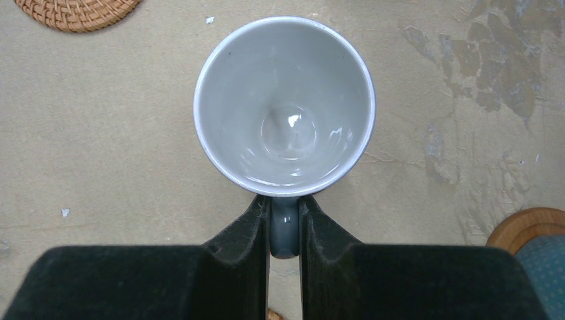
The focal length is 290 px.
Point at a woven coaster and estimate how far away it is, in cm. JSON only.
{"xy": [71, 16], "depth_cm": 19.2}
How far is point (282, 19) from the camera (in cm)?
11.0
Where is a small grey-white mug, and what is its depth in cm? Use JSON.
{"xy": [285, 99], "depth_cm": 15.2}
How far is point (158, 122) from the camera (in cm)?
19.9
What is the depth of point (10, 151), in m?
0.192
